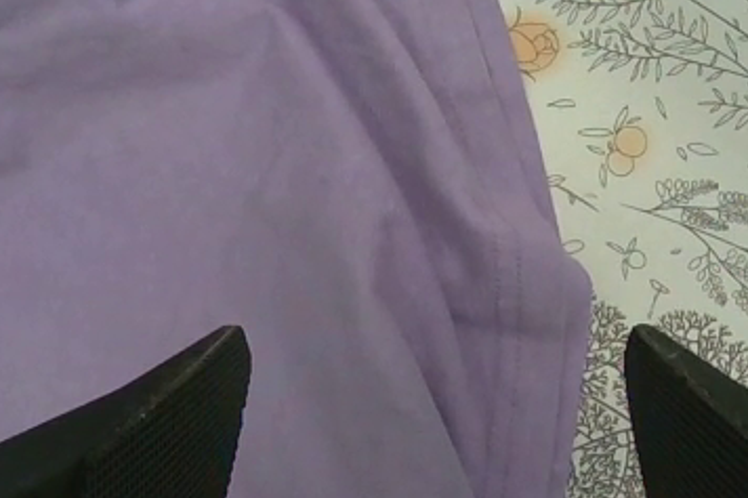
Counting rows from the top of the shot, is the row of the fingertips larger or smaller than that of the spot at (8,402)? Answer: The row number is smaller for the fingertips.
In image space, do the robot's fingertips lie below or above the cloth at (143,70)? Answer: In the photo, the robot's fingertips are below the cloth at (143,70).
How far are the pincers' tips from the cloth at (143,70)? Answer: My estimate: 172 mm.
